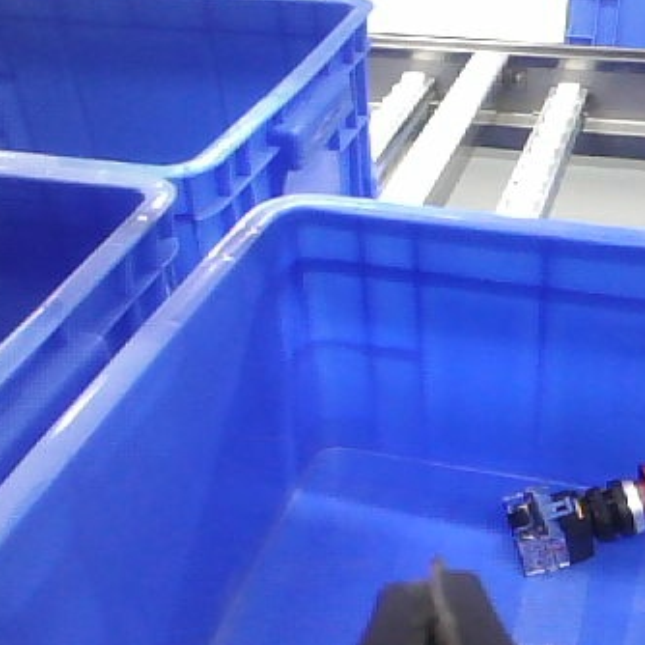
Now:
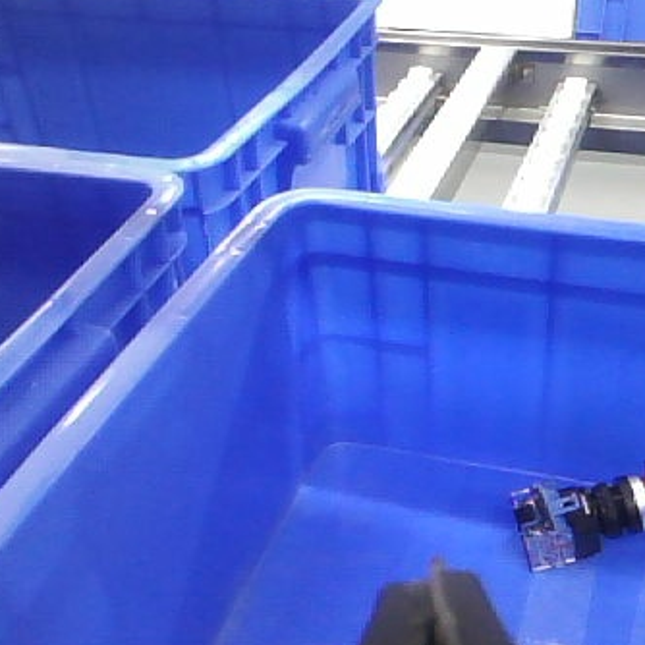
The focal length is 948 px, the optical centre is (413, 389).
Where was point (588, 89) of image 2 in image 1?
[580, 94]
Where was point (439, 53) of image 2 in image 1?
[432, 58]
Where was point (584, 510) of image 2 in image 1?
[577, 514]
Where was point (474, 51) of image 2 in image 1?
[467, 56]
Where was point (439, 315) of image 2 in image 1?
[432, 321]
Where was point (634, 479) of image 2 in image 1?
[627, 484]
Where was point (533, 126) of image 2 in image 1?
[527, 131]
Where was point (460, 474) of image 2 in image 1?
[454, 478]
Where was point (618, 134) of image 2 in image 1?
[612, 138]
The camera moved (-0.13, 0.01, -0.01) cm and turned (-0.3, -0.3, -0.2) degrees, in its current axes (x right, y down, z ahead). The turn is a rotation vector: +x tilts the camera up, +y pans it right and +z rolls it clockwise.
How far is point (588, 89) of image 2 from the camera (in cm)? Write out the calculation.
Same point in image 1: (580, 94)
Lens distortion: small
With the camera's turn undone = (580, 94) rotated by (0.3, 0.3, 0.2) degrees = (586, 89)
Shift in x = 586 - 588 = -2 px, too small to triangulate
Estimated depth ≈ 104.2 cm
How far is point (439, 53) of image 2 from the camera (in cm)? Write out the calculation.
Same point in image 1: (432, 58)
Lens distortion: small
With the camera's turn undone = (432, 58) rotated by (0.3, 0.3, 0.2) degrees = (438, 52)
Shift in x = 438 - 439 = -1 px, too small to triangulate
Estimated depth ≈ 108.8 cm
